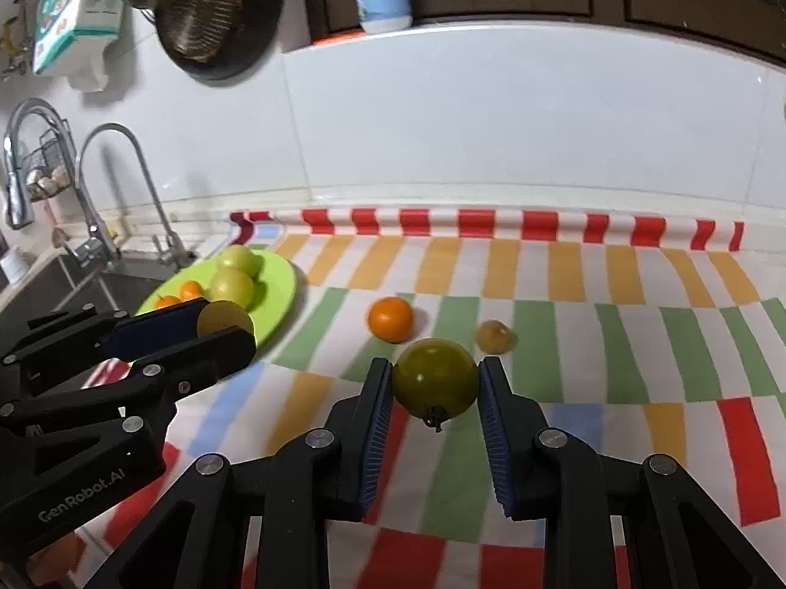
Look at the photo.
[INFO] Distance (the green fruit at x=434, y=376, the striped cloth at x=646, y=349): 251mm.
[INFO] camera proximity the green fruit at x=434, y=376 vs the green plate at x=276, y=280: The green fruit.
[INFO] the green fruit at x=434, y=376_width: 27mm.
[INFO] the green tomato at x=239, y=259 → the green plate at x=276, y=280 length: 52mm.
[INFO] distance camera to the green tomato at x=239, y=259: 381mm.
